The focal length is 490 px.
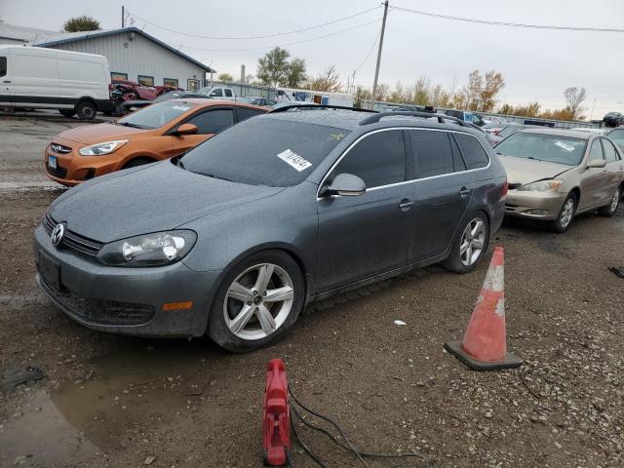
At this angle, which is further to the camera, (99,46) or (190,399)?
(99,46)

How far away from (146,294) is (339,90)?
218 ft

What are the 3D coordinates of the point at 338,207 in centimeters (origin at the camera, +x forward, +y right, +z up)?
(371, 20, 20)

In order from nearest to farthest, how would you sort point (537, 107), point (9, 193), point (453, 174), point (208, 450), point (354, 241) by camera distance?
point (208, 450), point (354, 241), point (453, 174), point (9, 193), point (537, 107)

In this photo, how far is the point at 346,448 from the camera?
259 centimetres

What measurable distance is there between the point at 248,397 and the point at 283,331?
2.22 ft

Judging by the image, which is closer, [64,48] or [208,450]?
[208,450]

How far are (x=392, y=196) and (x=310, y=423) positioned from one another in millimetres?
2075

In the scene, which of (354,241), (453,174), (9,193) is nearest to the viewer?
(354,241)

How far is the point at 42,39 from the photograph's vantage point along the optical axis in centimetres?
3897

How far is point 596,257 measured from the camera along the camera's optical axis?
6.71 metres

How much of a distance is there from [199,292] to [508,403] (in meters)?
2.06

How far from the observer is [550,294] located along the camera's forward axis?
5133 millimetres

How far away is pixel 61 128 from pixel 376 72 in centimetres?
2253

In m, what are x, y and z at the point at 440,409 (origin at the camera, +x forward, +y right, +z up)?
(3.00, 0.78, -1.07)

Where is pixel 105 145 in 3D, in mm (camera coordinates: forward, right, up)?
(6559, -2743, 1174)

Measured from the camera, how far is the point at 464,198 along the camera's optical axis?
5.00m

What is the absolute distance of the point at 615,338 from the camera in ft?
13.8

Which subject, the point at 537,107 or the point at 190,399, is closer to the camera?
the point at 190,399

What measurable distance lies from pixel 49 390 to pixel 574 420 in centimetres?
314

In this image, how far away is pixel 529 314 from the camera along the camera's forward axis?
457cm

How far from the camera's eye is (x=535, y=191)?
754 centimetres

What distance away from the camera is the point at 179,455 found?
2451 mm
